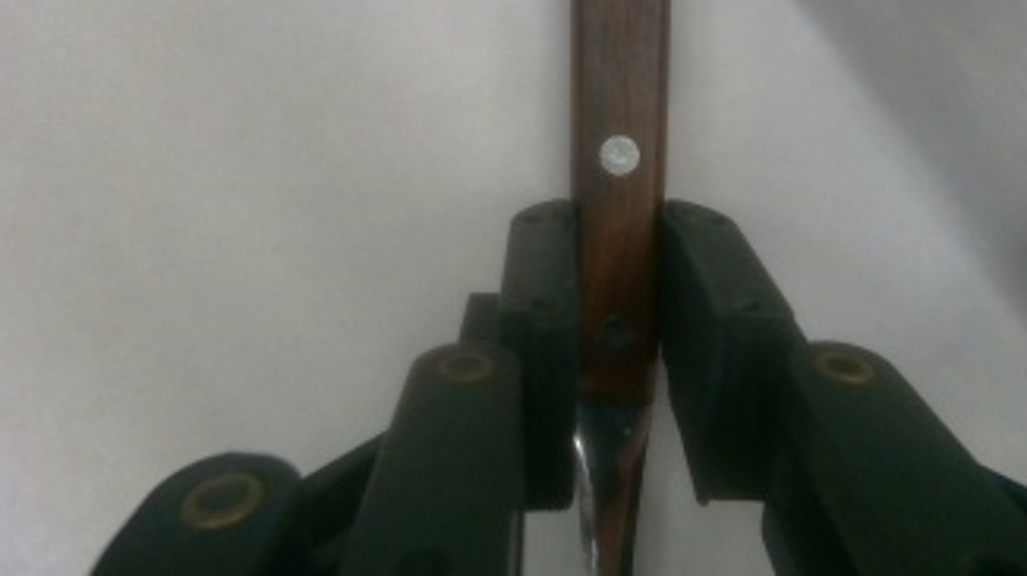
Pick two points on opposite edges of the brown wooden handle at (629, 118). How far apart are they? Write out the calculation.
Real span: about 1.1 cm
Edge pixels: (574, 118), (663, 118)
Span in the image = 663 - 574 = 89 px
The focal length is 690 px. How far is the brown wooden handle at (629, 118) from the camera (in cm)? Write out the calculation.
Distance from the camera = focal length * real span / span in the image = 690 * 1.1 / 89 = 8.5 cm
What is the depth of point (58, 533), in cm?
12.0
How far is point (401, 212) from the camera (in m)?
0.117
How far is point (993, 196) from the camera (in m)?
0.110
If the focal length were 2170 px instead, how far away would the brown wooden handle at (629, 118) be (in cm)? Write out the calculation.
Distance from the camera = focal length * real span / span in the image = 2170 * 1.1 / 89 = 26.8 cm
